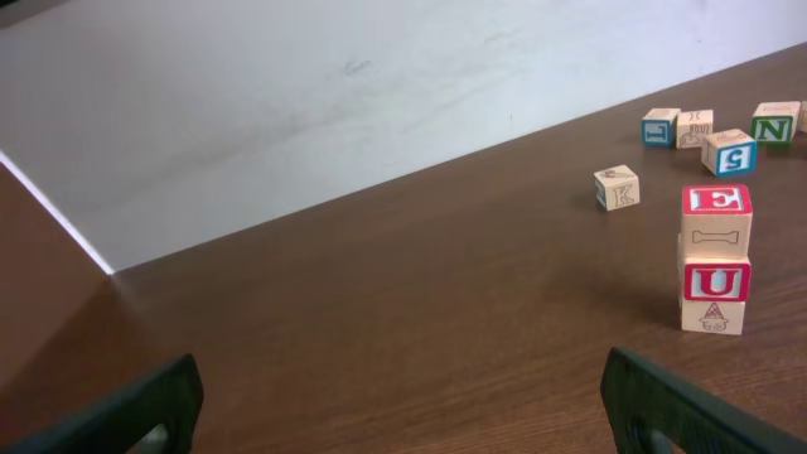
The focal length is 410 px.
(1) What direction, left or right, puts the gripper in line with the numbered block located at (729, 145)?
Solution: right
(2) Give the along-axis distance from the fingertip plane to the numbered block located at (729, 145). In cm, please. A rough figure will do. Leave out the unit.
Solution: 29
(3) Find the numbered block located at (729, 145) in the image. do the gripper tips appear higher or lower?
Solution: lower
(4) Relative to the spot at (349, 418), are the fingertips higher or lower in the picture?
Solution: higher
